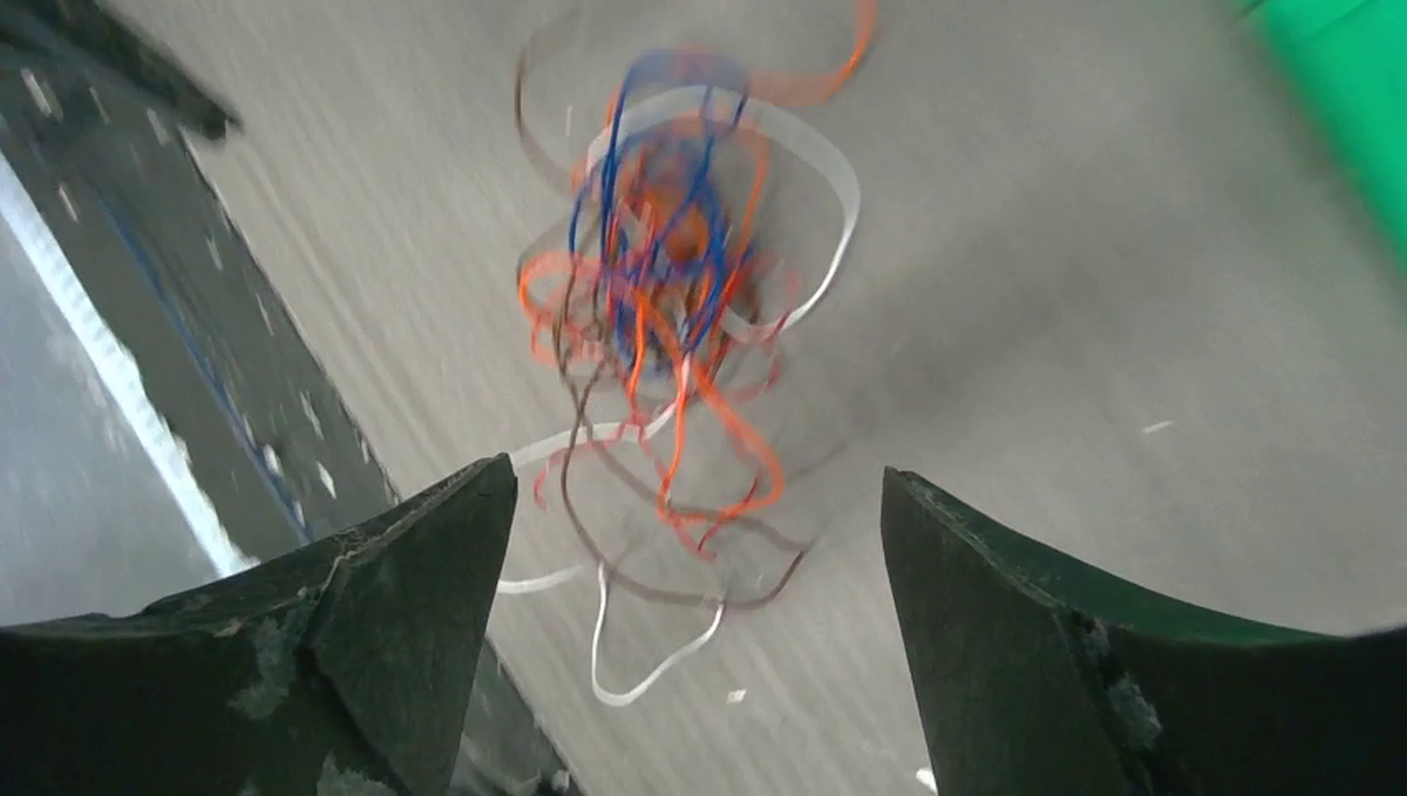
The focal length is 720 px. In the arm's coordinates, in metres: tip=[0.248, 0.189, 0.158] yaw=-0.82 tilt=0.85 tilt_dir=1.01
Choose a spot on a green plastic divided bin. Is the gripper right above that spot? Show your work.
Green plastic divided bin: at (1336, 37)
Going straight down, the gripper lands at: (798, 419)
Offset right in the image ≈ 0.149 m
Offset up in the image ≈ 0.111 m
Image right, in the arm's axes = (cos(yaw), sin(yaw)) = (cos(-0.82), sin(-0.82)) = (0.682, -0.731)
Image up, in the arm's axes = (-sin(yaw), cos(yaw)) = (0.731, 0.682)
Move = offset right × image right + offset up × image up = 0.149 × (0.682, -0.731) + 0.111 × (0.731, 0.682) = (0.183, -0.033) m
New position = tip + move = (0.248, 0.189) + (0.183, -0.033) = (0.431, 0.156) m
Length of the move = √(0.183² + (-0.033)²) = 0.186 m
Lined up (within 0.02 m)? 0.186 ≥ 0.02, so no
